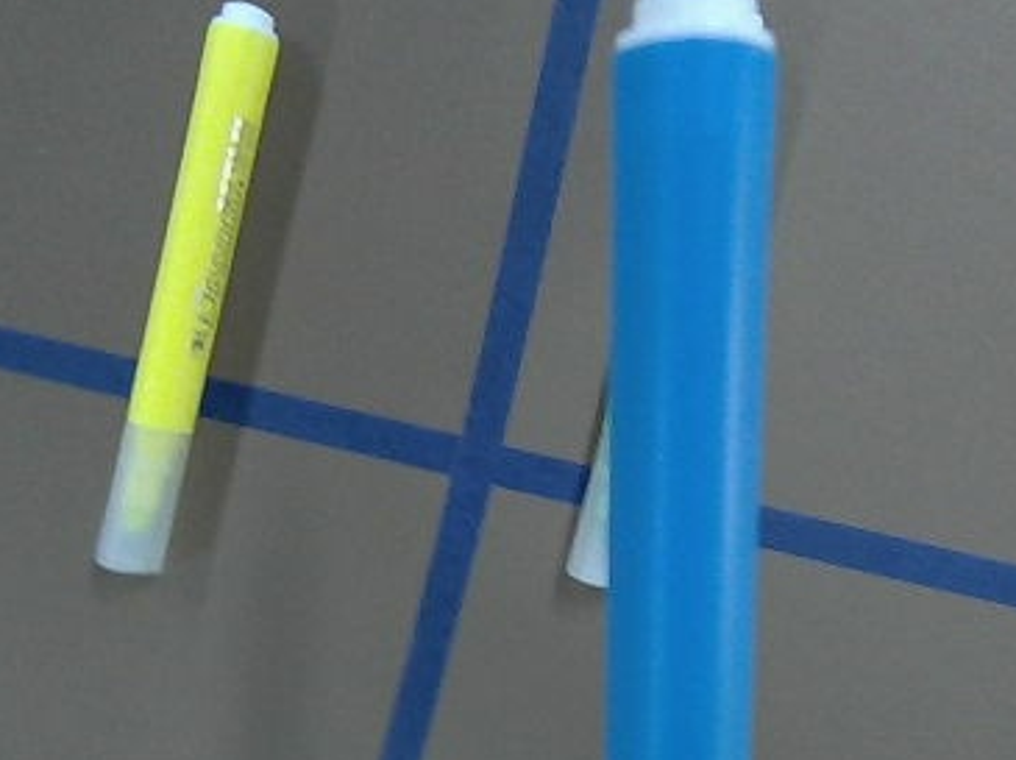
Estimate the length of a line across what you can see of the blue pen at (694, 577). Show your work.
True size ≈ 1.2 cm
Opposite edges: (613, 576), (755, 579)
Size in the image = √((755 - 613)² + (579 - 576)²) = 142 px
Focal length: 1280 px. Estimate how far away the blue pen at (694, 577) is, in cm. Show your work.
Distance = focal length × true size / size in the image = 1280 × 1.2 / 142 = 10.8 cm
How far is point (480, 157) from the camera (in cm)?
29.6
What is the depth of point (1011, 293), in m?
0.29
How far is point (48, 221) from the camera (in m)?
0.30
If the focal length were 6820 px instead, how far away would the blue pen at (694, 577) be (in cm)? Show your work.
Distance = focal length × true size / size in the image = 6820 × 1.2 / 142 = 57.6 cm
